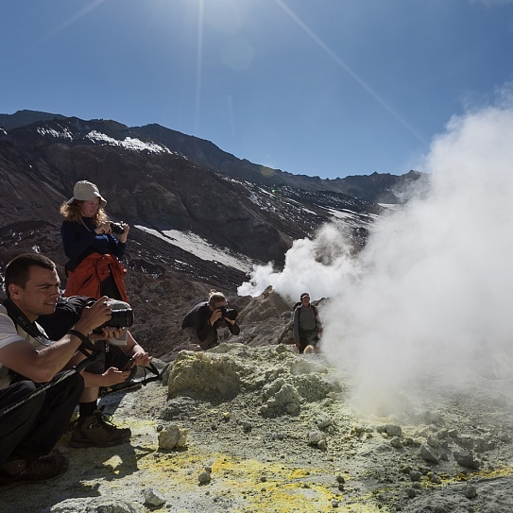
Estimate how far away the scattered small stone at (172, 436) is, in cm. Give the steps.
Opposite edges: (157, 437), (187, 437)
Real size ≈ 16.8 cm
Size in the image = 187 - 157 = 30 px
Focal length ≈ 470 px
Depth = focal length · real size / size in the image = 470 · 16.8 / 30 = 263.2 cm
